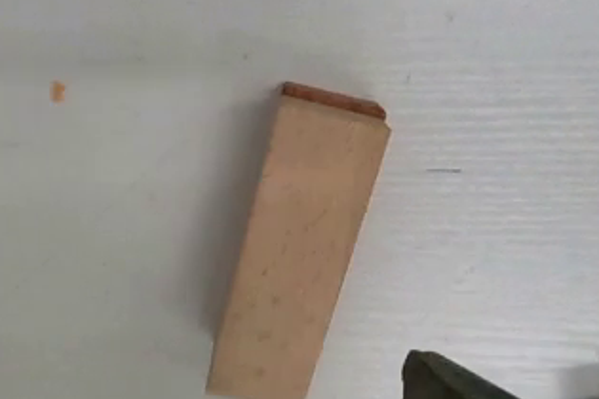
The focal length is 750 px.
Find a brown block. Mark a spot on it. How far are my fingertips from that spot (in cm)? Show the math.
Where the fingertips would meet: pixel (177, 365), depth ≈ 14.9 cm
Brown block: pixel (329, 135), depth ≈ 19.3 cm
Forward = object depth - fingertip depth = 19.3 - 14.9 = 4.4 cm
Right of the fingertips ≈ 3.8 cm
Down from the fingertips ≈ -5.5 cm
Straight-line distance = sqrt(forward^2 + right^2 + down^2) = sqrt(4.4^2 + 3.8^2 + (-5.5)^2) = 8.0 cm
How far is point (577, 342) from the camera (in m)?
0.238
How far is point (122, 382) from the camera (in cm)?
25.9
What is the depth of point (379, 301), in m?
0.239
